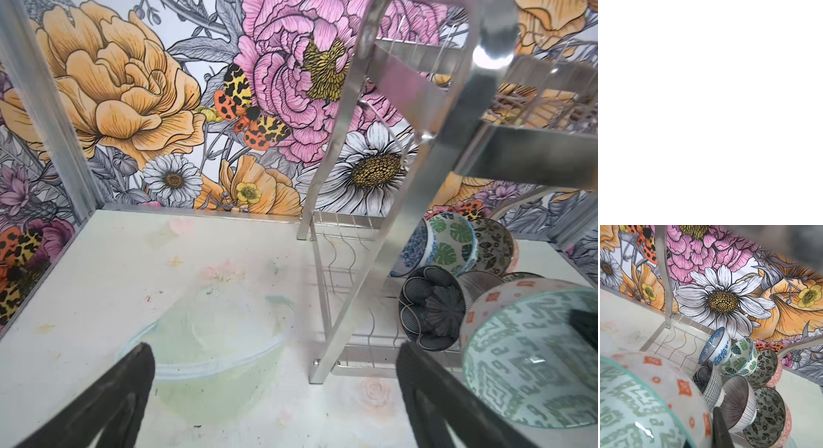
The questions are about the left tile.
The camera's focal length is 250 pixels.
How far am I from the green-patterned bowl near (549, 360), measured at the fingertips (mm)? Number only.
273
